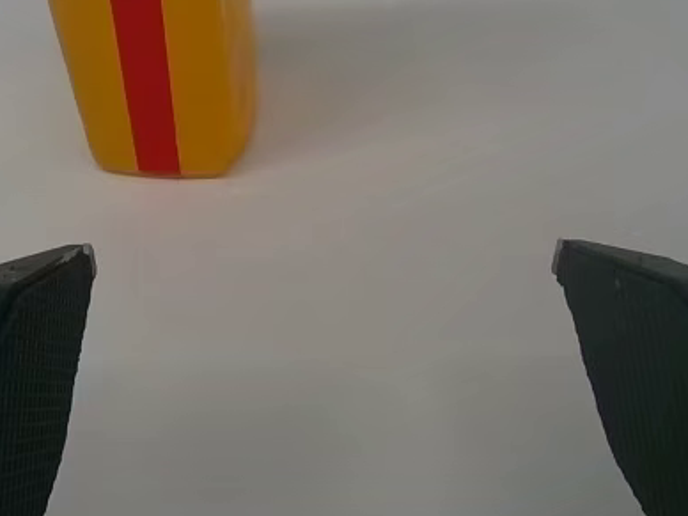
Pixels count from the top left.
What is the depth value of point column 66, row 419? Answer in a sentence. That's 87 millimetres.
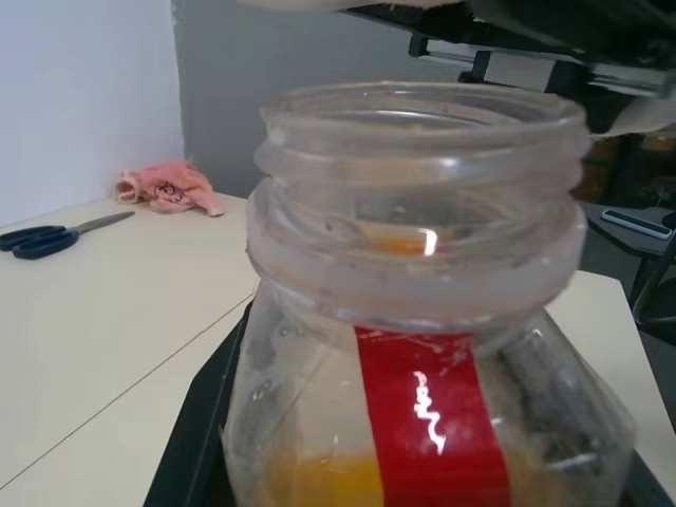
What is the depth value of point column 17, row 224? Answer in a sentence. That's 580 millimetres.
